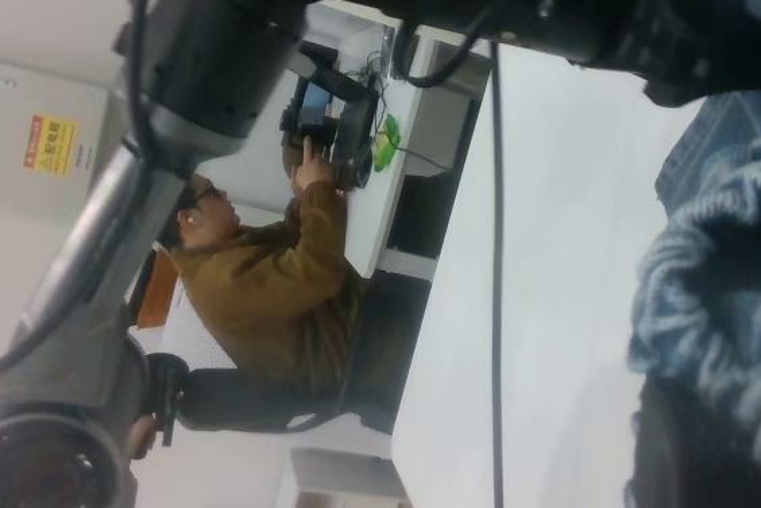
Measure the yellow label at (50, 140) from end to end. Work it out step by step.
Actual span ≈ 21.0 cm
Edge pixels: (44, 171), (55, 117)
Apparent span = √((55 - 44)² + (171 - 117)²) = 55 px
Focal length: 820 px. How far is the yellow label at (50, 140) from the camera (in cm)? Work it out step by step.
Depth = focal length · actual span / apparent span = 820 · 21.0 / 55 = 313.1 cm
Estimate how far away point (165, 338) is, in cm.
304.1
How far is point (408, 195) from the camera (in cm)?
199.9
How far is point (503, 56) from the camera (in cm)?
84.9
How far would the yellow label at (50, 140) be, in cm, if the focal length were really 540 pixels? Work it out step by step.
Depth = focal length · actual span / apparent span = 540 · 21.0 / 55 = 206.2 cm
